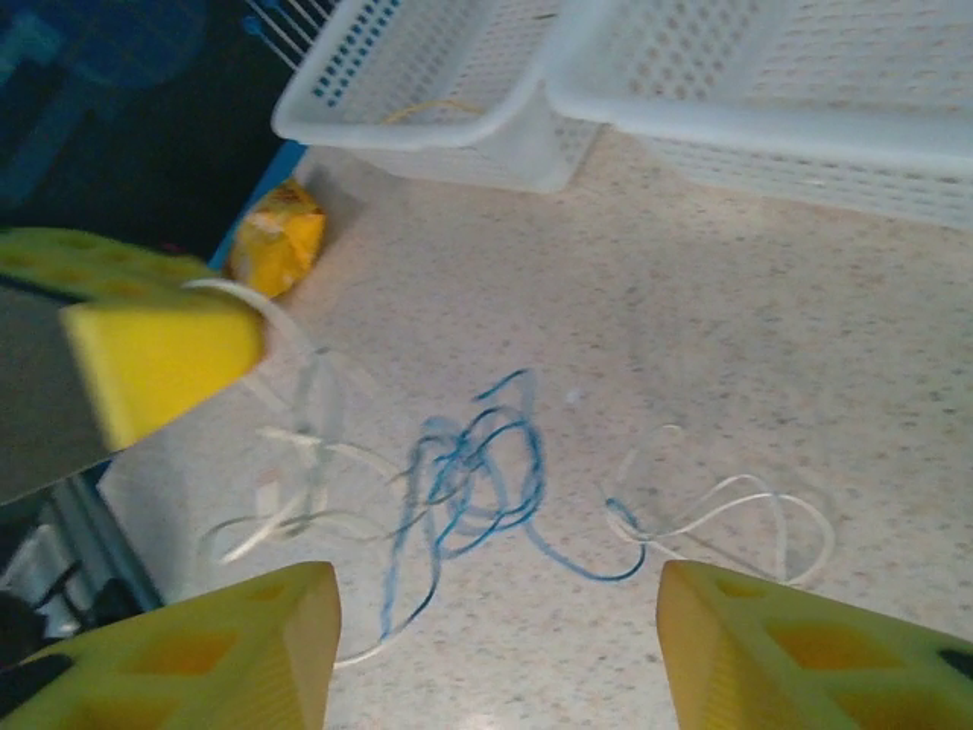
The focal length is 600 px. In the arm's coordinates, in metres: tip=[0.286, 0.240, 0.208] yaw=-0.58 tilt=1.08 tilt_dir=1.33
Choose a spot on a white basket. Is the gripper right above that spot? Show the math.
White basket: pixel (718, 90)
Spot straight below the gripper: (754, 662)
Offset right in the image ≈ 0.049 m (measured in the arm's xy plane; from this camera angle, the point appears left of the landing spot)
Offset up in the image ≈ 0.299 m
Image right, in the arm's axes = (cos(yaw), sin(yaw)) = (cos(-0.58), sin(-0.58)) = (0.836, -0.548)
Image up, in the arm's axes = (-sin(yaw), cos(yaw)) = (0.548, 0.836)
Move = offset right * image right + offset up * image up = 0.049 * (0.836, -0.548) + 0.299 * (0.548, 0.836) = (0.205, 0.223) m
Target = tip + move = (0.286, 0.240) + (0.205, 0.223) = (0.491, 0.463) m
Distance to move = sqrt(0.205^2 + 0.223^2) = 0.303 m
Lined up (within 0.02 m)? 0.303 >= 0.02, so no
